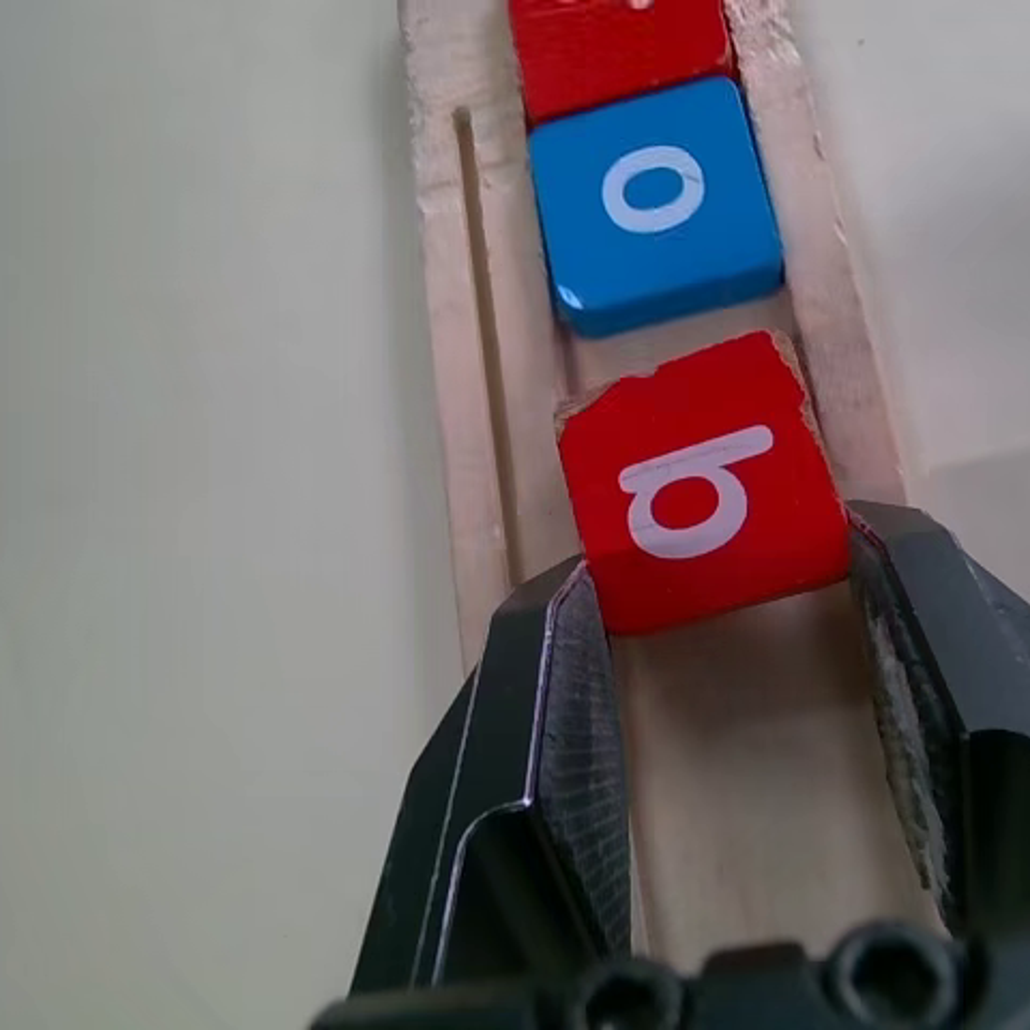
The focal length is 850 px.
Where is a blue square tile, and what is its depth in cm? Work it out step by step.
Position in the image: (657, 215)
Opposite edges: (544, 235), (762, 180)
Apparent size = √((762 − 544)² + (235 − 180)²) = 225 px
True size ≈ 3.0 cm
Depth = focal length × true size ÷ apparent size = 850 × 3.0 ÷ 225 = 11.3 cm
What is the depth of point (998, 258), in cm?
11.6
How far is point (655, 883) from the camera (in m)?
0.100
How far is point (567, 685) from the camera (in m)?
0.078
